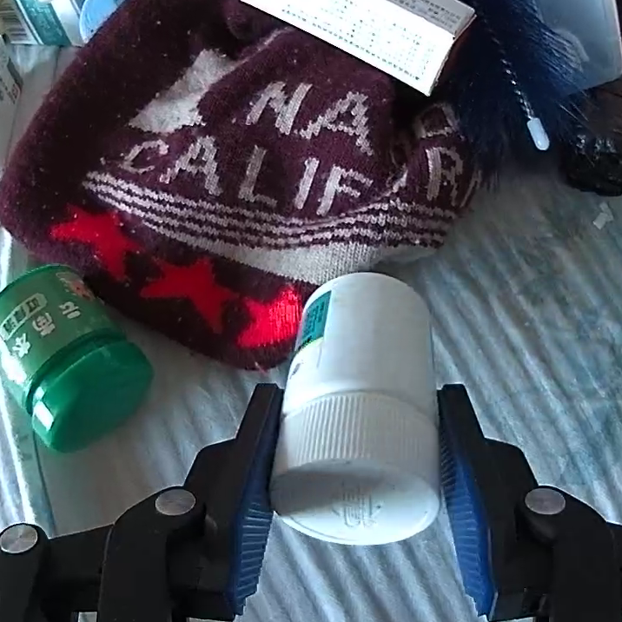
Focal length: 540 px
Give me the width of the white plastic bottle seen at (354, 476), please.
=> approximately 0.031 m
